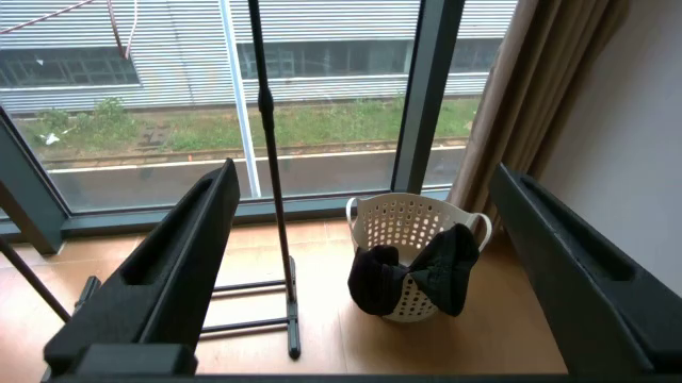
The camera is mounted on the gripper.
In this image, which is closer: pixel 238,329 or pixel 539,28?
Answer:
pixel 539,28
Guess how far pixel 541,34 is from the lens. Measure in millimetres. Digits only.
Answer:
708
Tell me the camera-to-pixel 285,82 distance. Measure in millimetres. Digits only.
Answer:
1070
